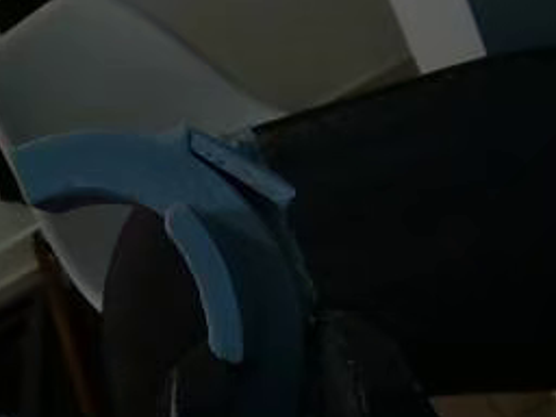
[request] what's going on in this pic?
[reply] it's a dim close-up of some blue pieces in front of a large black surface, with a pale grey, smoothly curved shape behind them.
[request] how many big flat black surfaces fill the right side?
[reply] just one
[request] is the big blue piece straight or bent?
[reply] it's bent into a curved arch shape.
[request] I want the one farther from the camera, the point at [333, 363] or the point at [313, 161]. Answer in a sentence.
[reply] Checking the point at [333, 363] against the point at [313, 161], the farther from the camera turns out to be the point at [313, 161].
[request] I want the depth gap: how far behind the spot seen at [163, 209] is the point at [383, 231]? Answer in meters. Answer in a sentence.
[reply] The depth offset of the point at [383, 231] relative to the spot seen at [163, 209] is 0.340 m.
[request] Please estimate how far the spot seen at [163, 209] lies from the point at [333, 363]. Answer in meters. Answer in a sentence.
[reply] The estimated distance from the point at [333, 363] to the spot seen at [163, 209] is 0.030 m.
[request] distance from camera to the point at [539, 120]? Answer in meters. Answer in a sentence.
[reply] The z-distance from the camera to the point at [539, 120] is 0.421 m.
